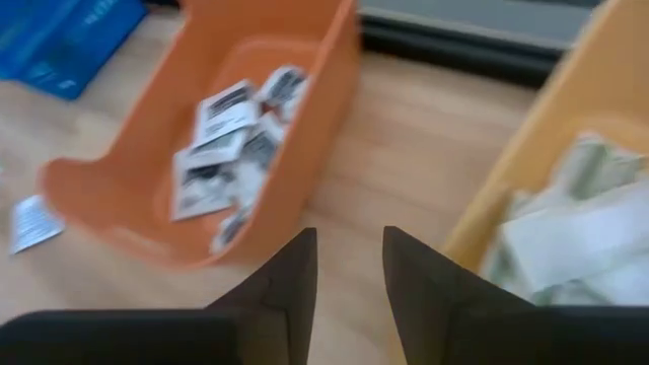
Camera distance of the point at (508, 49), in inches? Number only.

8

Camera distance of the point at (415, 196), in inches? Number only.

8

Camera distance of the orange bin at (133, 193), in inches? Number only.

9

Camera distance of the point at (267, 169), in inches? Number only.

9

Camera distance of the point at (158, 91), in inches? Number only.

9

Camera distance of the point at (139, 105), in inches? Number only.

9

